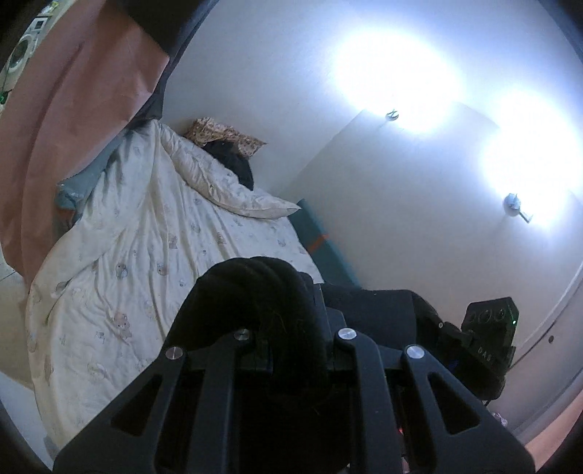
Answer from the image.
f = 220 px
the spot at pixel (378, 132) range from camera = 5.6 ft.
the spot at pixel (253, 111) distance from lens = 4.9 ft.
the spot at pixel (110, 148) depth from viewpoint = 1.8 ft.
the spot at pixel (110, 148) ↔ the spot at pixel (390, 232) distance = 5.2 ft.
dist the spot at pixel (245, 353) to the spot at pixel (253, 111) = 5.7 ft.
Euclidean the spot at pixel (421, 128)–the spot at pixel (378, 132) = 1.3 ft.
